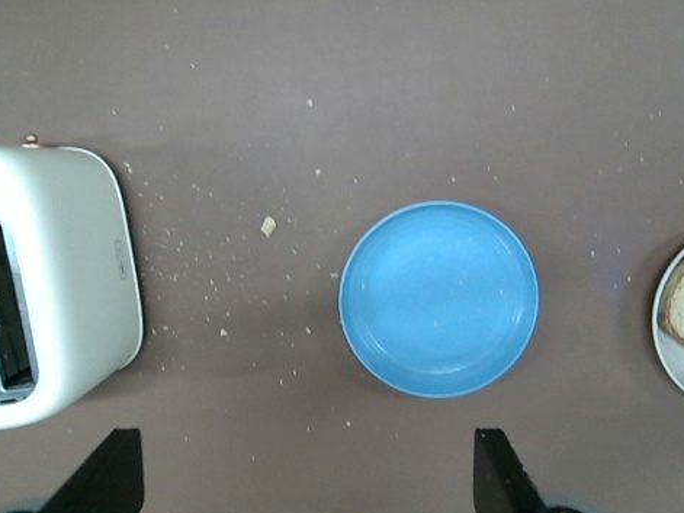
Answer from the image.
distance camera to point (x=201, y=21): 55.1 centimeters.
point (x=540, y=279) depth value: 58.1 centimeters.
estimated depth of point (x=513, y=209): 57.1 centimeters.
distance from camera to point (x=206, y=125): 56.6 centimeters.
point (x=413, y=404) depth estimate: 60.4 centimeters.
